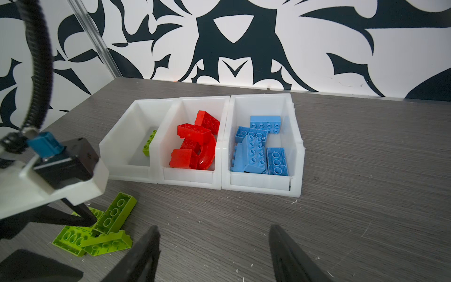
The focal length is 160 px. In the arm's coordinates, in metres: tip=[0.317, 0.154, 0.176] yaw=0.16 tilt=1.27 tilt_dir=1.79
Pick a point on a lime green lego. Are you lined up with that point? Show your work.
Lime green lego: pixel (114, 242)
Spot straight below the gripper: (237, 277)
Error right in the image ≈ -0.182 m
Error up in the image ≈ 0.041 m
Image right, in the arm's axes = (cos(yaw), sin(yaw)) = (cos(0.16), sin(0.16)) = (0.987, 0.159)
Image up, in the arm's axes = (-sin(yaw), cos(yaw)) = (-0.159, 0.987)
Move = error right × image right + error up × image up = -0.182 × (0.987, 0.159) + 0.041 × (-0.159, 0.987) = (-0.186, 0.012) m
Goal = tip + move = (0.317, 0.154) + (-0.186, 0.012) = (0.131, 0.166) m
Length of the move = √((-0.186)² + 0.012²) = 0.186 m
Lined up (within 0.02 m)? 0.186 ≥ 0.02, so no
